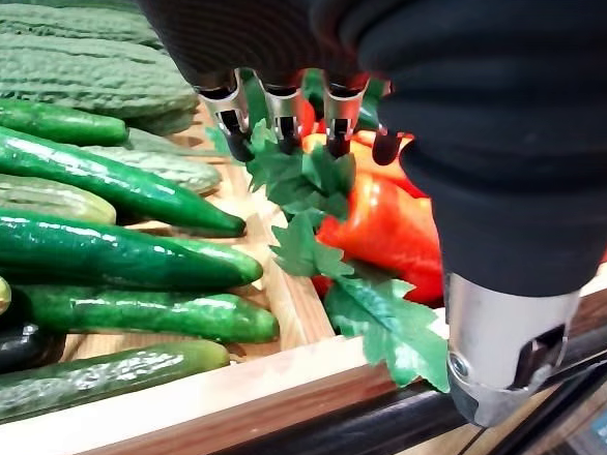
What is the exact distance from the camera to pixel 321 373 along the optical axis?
5.62 inches

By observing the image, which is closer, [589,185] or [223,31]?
[589,185]

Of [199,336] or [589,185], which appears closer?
[589,185]

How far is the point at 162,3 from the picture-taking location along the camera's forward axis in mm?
74

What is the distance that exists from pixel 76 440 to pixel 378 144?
17.6cm

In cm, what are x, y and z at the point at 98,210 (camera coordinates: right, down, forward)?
(-14.1, -1.1, 22.8)

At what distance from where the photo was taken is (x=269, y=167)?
171 mm

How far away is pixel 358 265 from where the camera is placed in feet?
0.56

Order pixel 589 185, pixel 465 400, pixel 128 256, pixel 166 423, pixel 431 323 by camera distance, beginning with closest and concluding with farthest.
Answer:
pixel 589 185
pixel 465 400
pixel 166 423
pixel 431 323
pixel 128 256

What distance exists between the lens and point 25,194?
0.21m

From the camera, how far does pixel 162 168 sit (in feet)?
0.96

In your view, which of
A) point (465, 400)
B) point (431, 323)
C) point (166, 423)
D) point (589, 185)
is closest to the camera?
point (589, 185)

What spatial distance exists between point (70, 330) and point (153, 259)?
6.8 centimetres

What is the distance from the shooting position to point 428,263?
172mm

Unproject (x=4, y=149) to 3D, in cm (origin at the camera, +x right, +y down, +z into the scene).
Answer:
(-20.2, -5.3, 22.7)

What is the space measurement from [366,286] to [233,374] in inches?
3.07

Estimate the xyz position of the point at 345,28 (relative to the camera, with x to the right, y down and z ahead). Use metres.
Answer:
(0.008, -0.038, 0.062)

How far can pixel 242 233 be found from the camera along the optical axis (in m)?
0.29

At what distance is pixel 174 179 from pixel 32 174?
0.312 feet

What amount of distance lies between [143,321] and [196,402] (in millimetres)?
91

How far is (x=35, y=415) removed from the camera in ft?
0.47

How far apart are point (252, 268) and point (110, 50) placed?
262 millimetres

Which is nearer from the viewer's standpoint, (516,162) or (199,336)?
(516,162)
